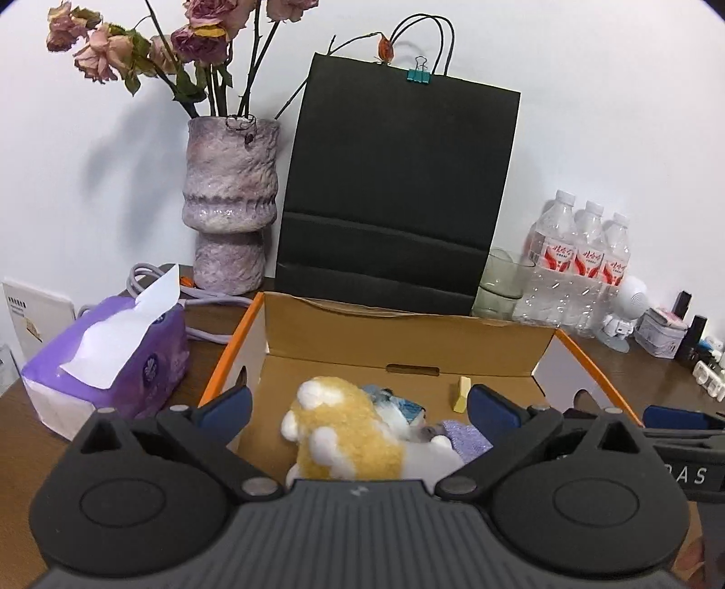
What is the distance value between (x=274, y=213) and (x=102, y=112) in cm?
44.9

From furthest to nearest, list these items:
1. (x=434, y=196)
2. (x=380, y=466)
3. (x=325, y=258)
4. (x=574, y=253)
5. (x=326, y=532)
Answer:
(x=574, y=253) > (x=325, y=258) > (x=434, y=196) > (x=380, y=466) > (x=326, y=532)

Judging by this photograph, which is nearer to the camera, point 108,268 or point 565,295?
point 565,295

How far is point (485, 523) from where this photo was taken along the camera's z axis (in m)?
0.05

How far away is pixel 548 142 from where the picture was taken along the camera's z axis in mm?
423

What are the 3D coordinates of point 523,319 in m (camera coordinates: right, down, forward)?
(0.262, 0.025, 0.499)

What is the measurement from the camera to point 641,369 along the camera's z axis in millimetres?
431

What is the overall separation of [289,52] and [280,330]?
0.40m

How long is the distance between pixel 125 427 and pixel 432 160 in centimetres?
37.6

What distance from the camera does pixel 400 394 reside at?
0.32 metres

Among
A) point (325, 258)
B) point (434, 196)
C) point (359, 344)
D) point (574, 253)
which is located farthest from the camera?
point (574, 253)

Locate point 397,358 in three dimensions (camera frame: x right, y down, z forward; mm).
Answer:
(39, 57, 347)

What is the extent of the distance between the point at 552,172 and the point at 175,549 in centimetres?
57.8

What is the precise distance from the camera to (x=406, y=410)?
0.900ft

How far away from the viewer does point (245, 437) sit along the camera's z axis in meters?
0.24

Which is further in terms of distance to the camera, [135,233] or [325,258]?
[135,233]

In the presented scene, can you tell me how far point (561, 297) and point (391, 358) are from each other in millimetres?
325

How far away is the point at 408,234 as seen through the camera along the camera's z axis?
0.39 metres

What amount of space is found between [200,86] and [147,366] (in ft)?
1.11

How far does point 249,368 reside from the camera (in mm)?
267

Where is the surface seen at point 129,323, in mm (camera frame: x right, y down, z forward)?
(-162, 14, 198)

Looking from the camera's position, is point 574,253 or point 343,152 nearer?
point 343,152

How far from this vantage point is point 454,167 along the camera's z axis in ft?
1.17
